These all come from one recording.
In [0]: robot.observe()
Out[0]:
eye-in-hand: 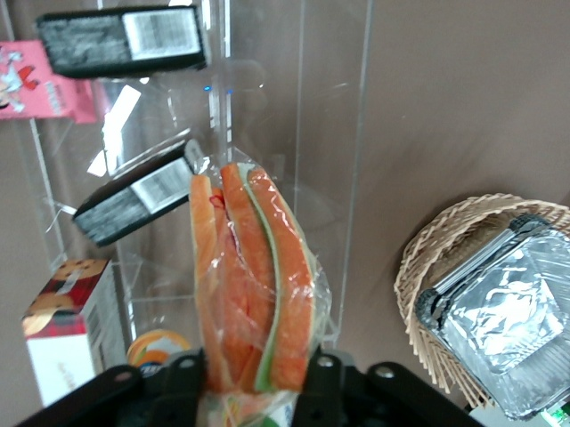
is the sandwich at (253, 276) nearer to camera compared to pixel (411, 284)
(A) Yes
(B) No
A
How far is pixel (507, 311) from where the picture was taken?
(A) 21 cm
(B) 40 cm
B
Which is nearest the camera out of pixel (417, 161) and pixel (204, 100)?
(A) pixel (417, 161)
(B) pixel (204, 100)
B
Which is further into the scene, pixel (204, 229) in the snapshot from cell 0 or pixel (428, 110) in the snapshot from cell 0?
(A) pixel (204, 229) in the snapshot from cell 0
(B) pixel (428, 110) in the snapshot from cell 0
B
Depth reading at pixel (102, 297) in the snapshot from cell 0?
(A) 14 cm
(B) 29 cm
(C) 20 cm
B
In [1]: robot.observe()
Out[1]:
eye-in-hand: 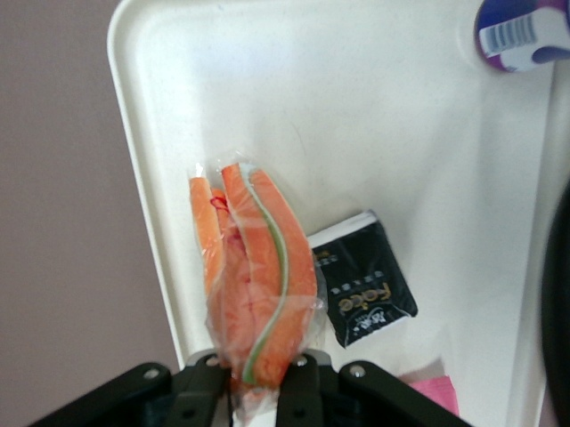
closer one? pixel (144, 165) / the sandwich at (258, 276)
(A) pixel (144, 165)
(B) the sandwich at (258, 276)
B
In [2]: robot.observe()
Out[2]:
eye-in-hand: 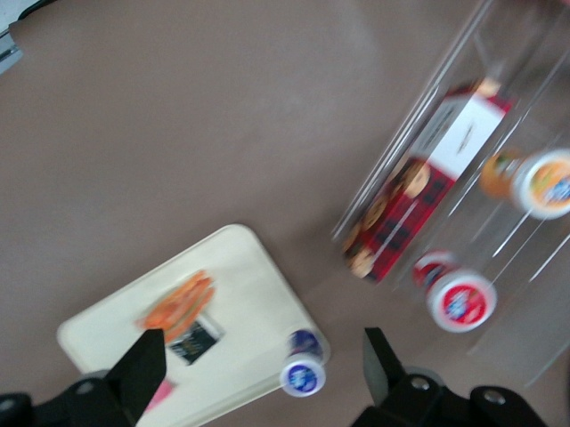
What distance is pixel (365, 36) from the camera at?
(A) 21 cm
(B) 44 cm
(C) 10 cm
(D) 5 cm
B
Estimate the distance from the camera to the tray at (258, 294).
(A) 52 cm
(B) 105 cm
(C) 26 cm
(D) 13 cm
A
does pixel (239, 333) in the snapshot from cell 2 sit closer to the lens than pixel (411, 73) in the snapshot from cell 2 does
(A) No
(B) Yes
A
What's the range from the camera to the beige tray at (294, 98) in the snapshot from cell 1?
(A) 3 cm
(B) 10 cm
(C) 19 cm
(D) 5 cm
C
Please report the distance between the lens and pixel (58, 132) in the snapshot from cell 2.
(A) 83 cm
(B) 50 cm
B
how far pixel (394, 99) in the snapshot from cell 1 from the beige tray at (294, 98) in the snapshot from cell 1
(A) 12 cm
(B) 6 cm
B
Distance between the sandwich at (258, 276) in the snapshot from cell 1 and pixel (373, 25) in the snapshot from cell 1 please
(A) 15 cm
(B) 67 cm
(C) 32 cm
A
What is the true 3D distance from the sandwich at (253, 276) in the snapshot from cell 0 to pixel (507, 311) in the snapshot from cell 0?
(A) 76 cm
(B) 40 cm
B
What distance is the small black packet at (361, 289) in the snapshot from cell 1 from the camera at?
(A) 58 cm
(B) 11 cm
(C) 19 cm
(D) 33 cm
C
